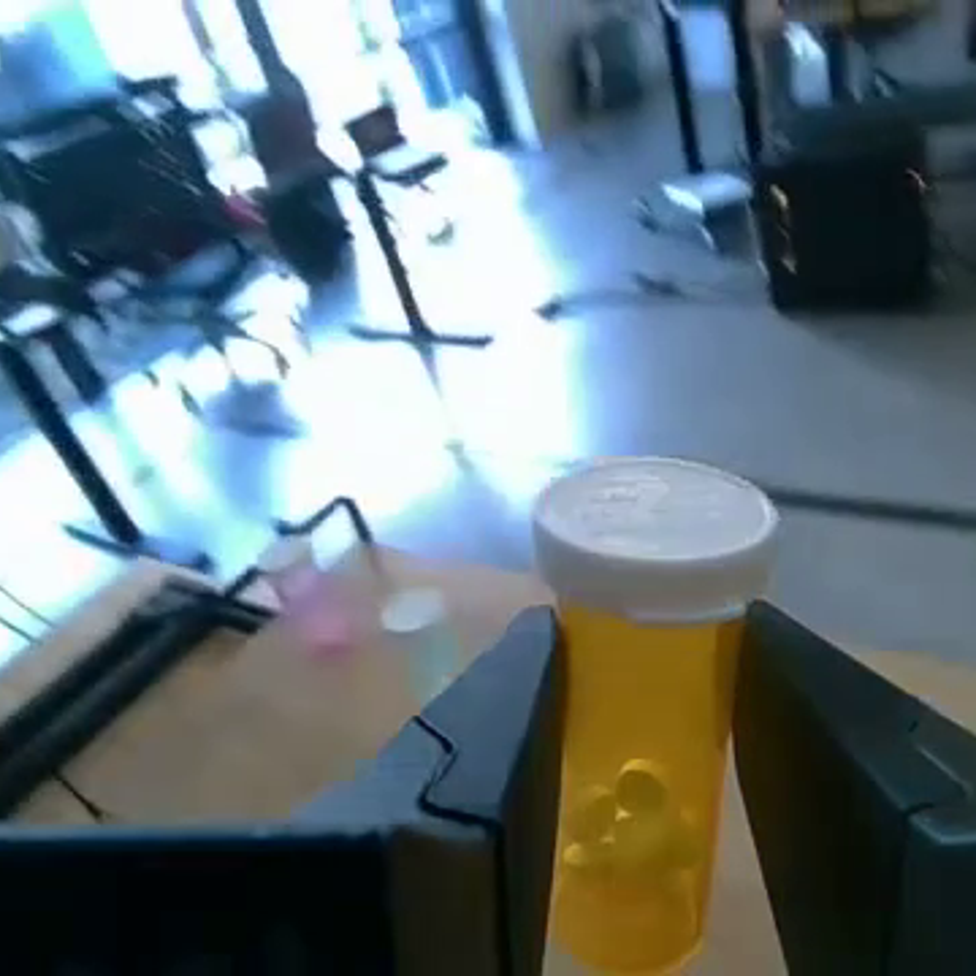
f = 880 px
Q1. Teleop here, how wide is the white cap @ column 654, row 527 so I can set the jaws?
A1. ~25 millimetres

